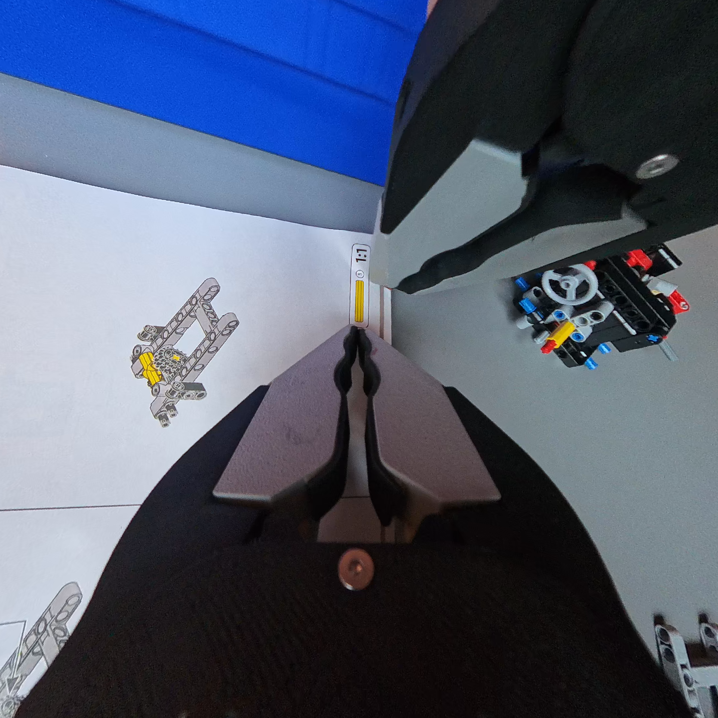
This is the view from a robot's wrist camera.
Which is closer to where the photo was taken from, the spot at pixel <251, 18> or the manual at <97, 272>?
The spot at pixel <251, 18>

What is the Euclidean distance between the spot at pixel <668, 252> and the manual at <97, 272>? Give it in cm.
30.7 centimetres

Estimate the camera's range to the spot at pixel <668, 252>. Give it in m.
0.183 metres

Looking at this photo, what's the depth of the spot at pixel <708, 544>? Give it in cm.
18.2 centimetres

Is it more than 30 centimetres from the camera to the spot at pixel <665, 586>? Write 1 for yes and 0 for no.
0

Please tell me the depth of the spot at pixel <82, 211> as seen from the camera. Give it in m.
0.135 metres

